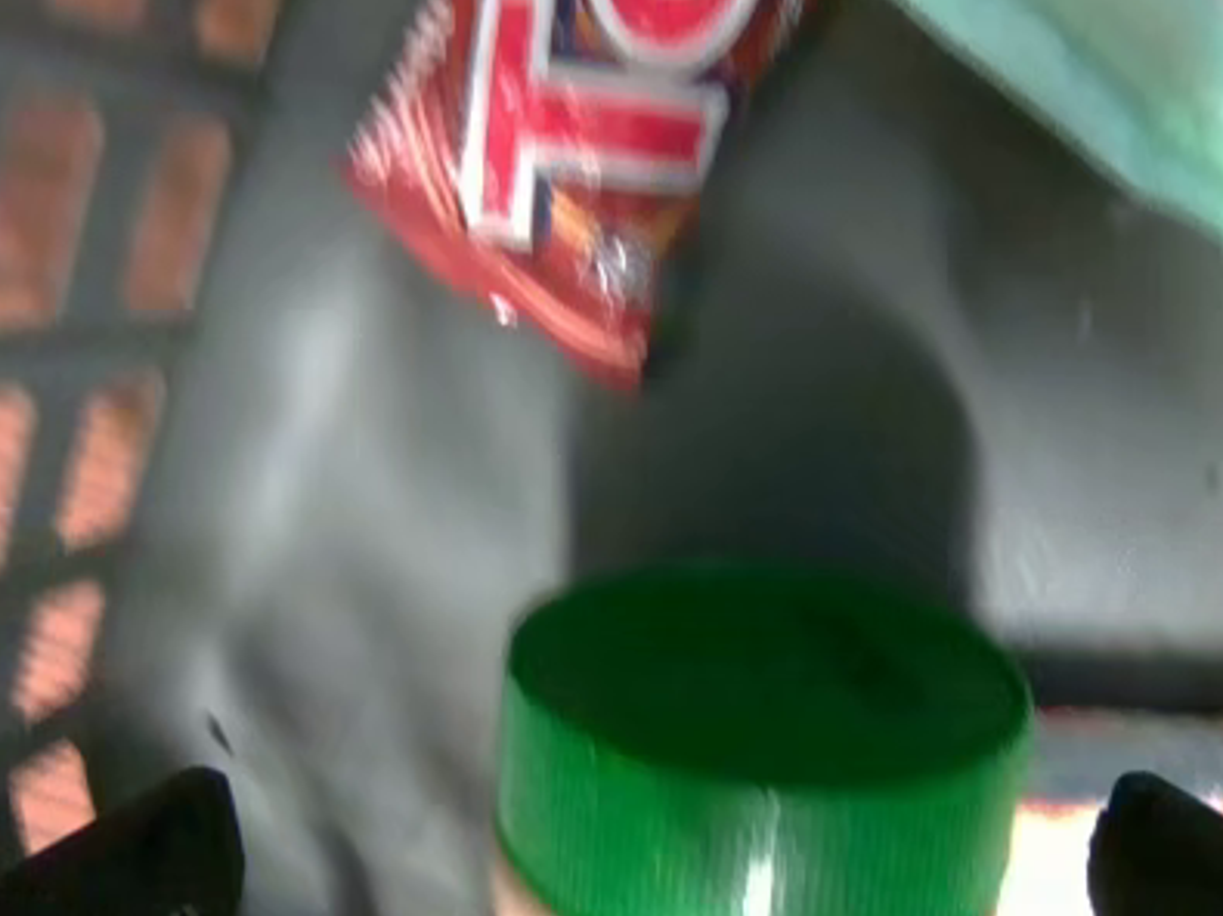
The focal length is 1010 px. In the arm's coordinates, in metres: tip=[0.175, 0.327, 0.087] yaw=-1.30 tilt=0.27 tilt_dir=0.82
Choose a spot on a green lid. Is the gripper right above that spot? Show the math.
Green lid: pixel (763, 750)
Where the gripper would land: (659, 787)
Error right in the image ~ 0.010 m
Error up in the image ~ 0.001 m
Image right, in the arm's axes = (cos(yaw), sin(yaw)) = (cos(-1.30), sin(-1.30)) = (0.267, -0.964)
Image up, in the arm's axes = (-sin(yaw), cos(yaw)) = (0.964, 0.267)
Move = error right * image right + error up * image up = 0.010 * (0.267, -0.964) + 0.001 * (0.964, 0.267) = (0.004, -0.009) m
New position = tip + move = (0.175, 0.327) + (0.004, -0.009) = (0.179, 0.318) m
Length of the move = sqrt(0.004**2 + (-0.009)**2) = 0.010 m
Lined up (within 0.02 m)? 0.010 < 0.02, so yes
